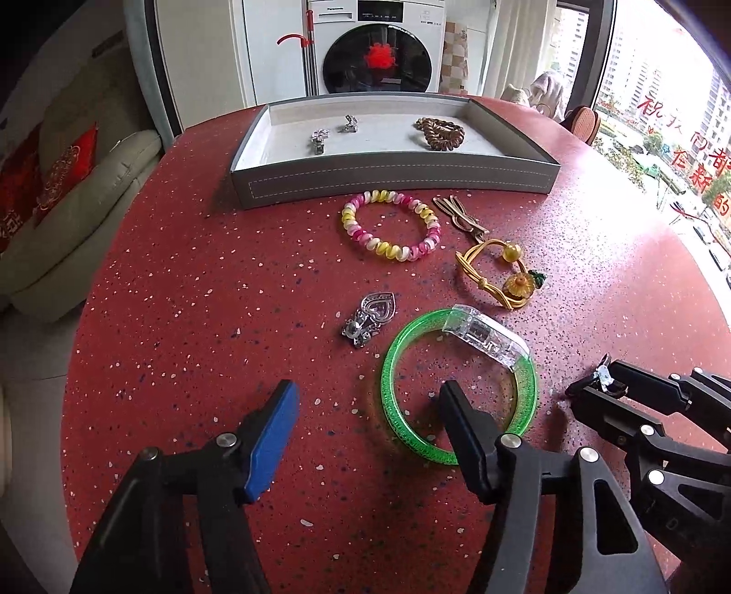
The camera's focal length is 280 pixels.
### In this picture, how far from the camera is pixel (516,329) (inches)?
5.7

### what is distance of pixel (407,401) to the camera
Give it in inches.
4.9

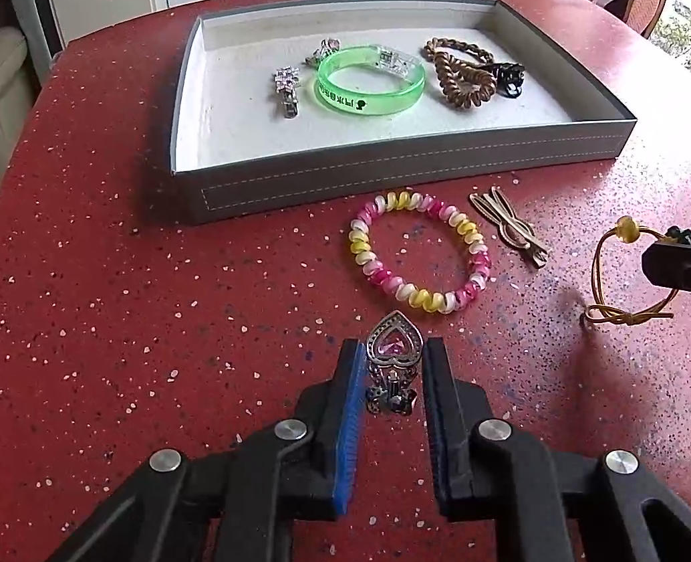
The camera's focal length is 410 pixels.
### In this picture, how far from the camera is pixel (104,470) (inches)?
5.6

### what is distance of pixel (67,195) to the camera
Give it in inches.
8.8

